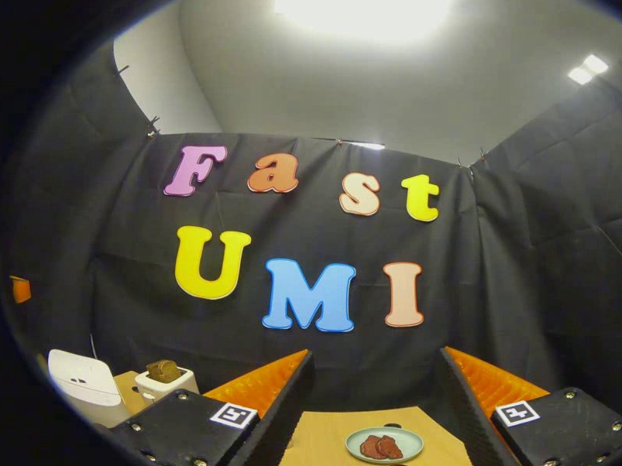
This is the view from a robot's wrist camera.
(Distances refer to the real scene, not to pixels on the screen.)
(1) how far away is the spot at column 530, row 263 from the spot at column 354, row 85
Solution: Somewhere around 2.444 metres.
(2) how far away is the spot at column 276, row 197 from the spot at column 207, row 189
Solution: Somewhere around 0.355 metres.
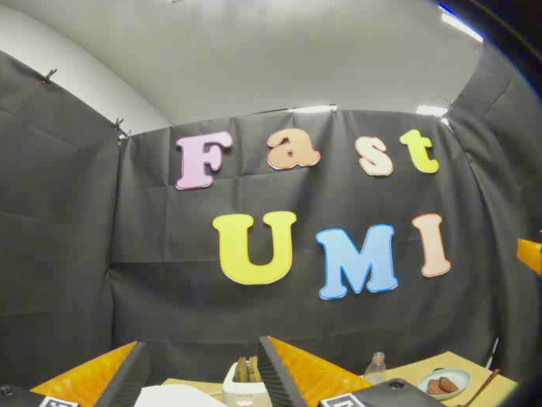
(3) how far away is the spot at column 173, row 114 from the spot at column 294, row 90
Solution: Somewhere around 1.839 metres.
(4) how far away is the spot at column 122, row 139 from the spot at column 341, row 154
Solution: Somewhere around 1.240 metres.
